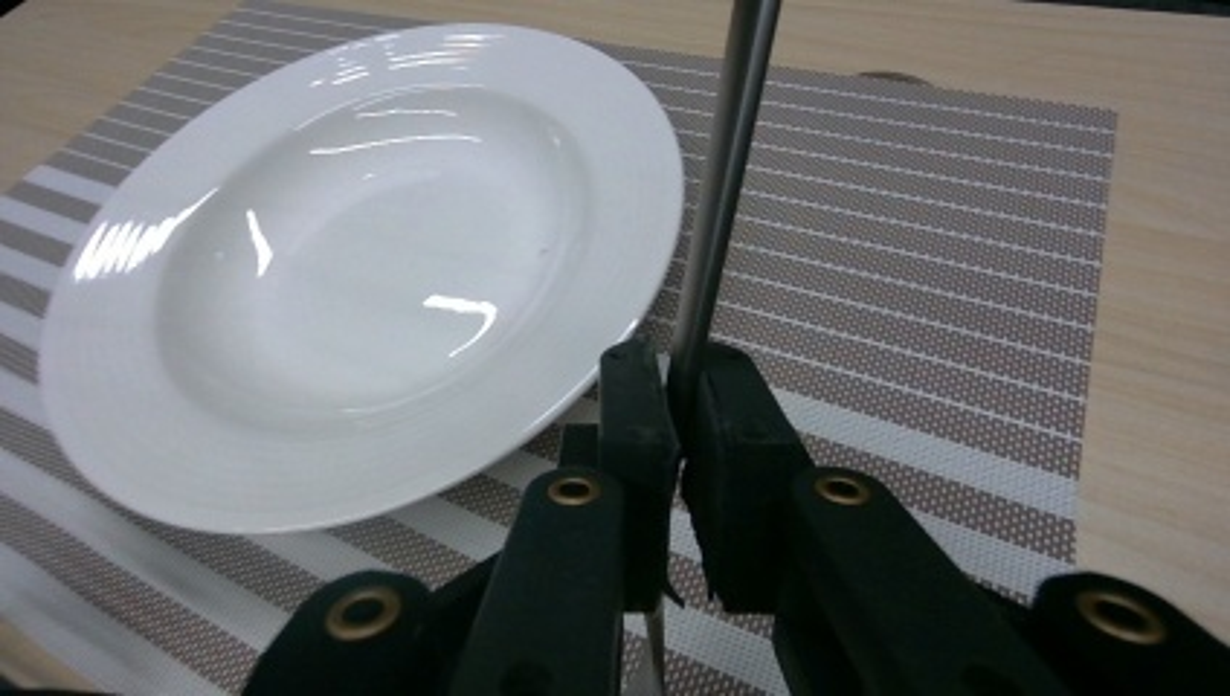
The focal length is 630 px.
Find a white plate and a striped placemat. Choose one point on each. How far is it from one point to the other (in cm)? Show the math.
White plate: pixel (346, 262), depth: about 23.4 cm
Striped placemat: pixel (926, 218), depth: about 21.5 cm
Difference in the image plane: about 20.7 cm
Depth difference = 23.4 - 21.5 = 1.9 cm
Total distance = sqrt(difference in the image plane^2 + depth difference^2) = sqrt(20.7^2 + 1.9^2) = 20.8 cm
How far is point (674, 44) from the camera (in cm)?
29.1
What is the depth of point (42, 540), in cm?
20.0
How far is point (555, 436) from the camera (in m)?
0.192
